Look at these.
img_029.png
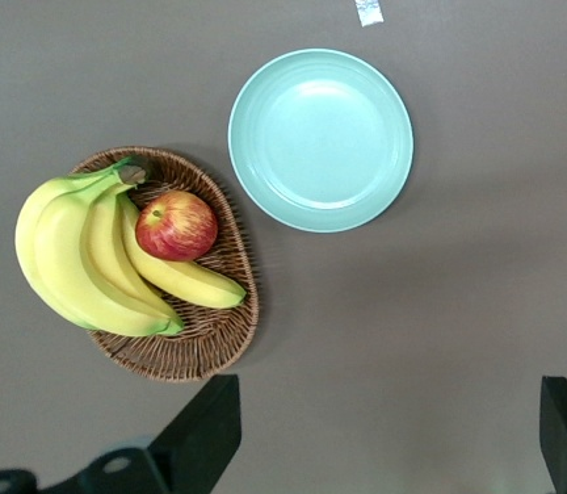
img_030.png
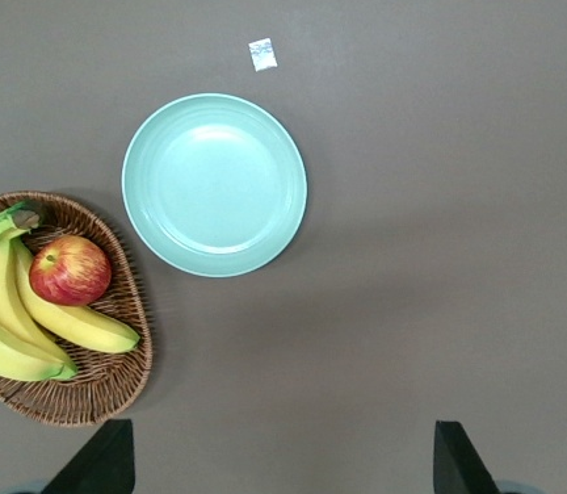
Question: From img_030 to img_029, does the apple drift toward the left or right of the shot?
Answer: right

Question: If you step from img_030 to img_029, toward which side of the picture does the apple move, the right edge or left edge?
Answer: right edge

